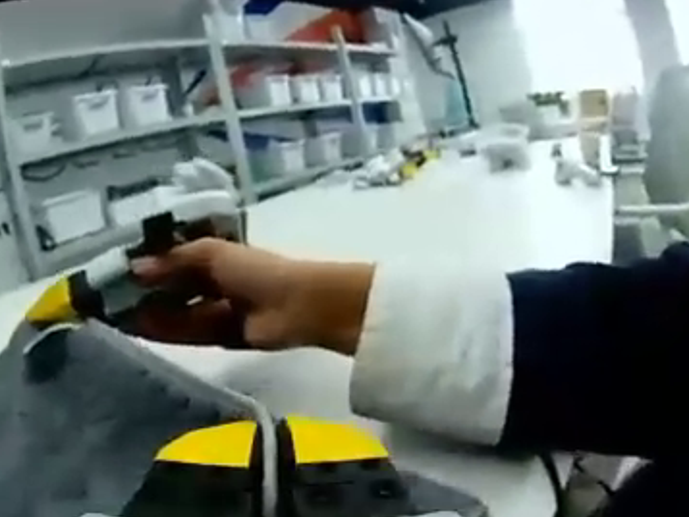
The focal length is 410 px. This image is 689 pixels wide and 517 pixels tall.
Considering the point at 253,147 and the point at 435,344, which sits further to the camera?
the point at 253,147

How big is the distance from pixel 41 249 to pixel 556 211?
2.583 m

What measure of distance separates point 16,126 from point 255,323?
7.770ft

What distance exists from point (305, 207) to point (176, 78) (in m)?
2.556

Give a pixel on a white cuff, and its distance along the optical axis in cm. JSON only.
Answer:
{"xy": [433, 355], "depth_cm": 19.7}

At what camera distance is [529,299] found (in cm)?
20.3

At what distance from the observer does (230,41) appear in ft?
8.667

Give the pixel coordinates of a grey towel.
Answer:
(55,442)

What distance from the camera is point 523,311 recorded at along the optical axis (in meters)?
0.199

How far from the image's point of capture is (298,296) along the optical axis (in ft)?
0.827

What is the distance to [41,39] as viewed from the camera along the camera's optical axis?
2.019m

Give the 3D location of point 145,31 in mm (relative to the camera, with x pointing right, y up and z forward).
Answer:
(-1565, 1886, 2695)

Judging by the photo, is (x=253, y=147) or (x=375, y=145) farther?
(x=375, y=145)

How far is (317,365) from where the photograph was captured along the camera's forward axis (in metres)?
0.341

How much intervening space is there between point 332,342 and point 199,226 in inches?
5.33

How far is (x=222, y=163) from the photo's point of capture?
11.170 ft

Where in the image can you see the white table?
(410, 230)

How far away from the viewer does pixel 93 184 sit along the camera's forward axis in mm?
2497

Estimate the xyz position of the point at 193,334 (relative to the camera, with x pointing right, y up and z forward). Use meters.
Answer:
(-0.115, -0.060, 0.297)

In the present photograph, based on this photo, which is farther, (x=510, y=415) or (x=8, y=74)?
(x=8, y=74)
